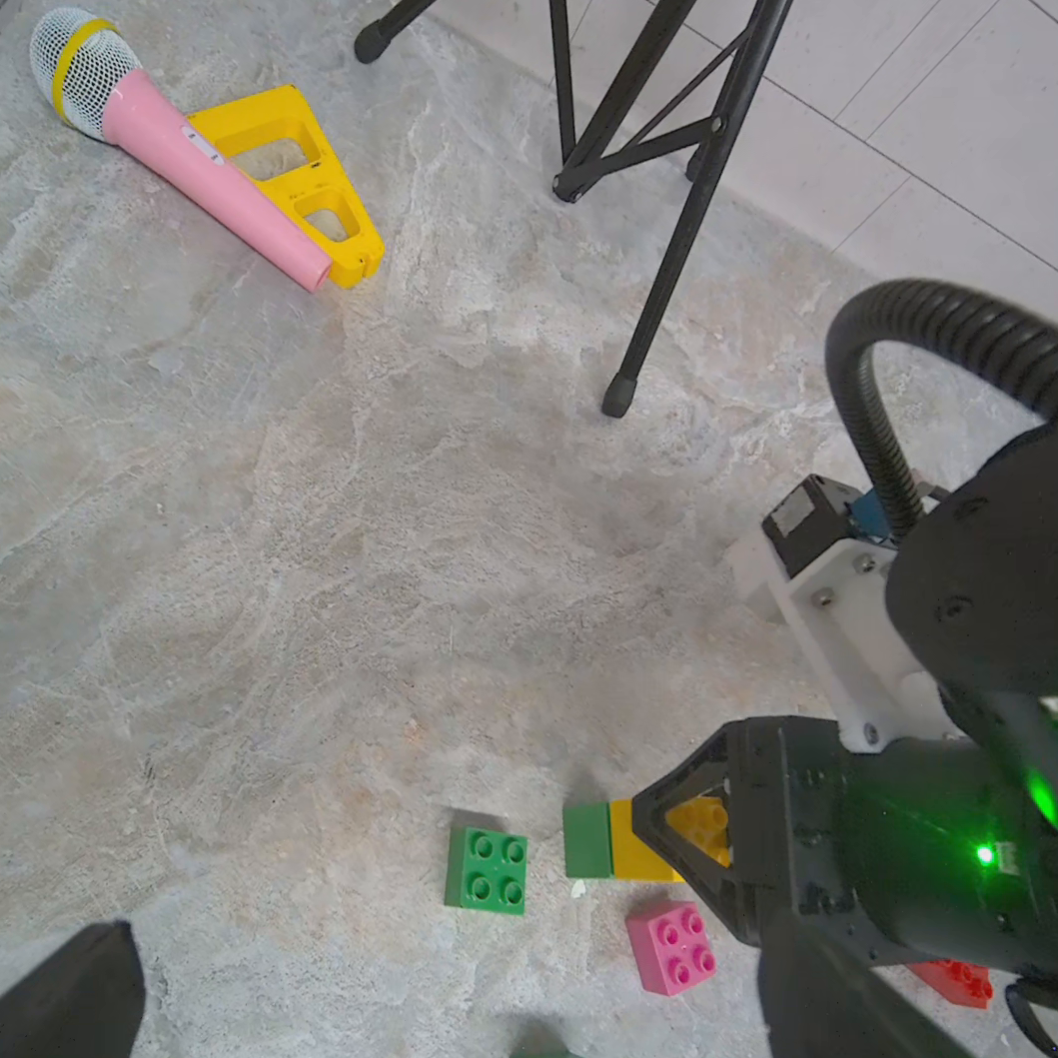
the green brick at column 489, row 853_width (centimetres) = 3.5
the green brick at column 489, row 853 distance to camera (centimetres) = 30.2
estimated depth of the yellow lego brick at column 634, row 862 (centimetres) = 29.6
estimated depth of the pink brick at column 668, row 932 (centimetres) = 32.4
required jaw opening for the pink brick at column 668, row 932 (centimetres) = 3.8
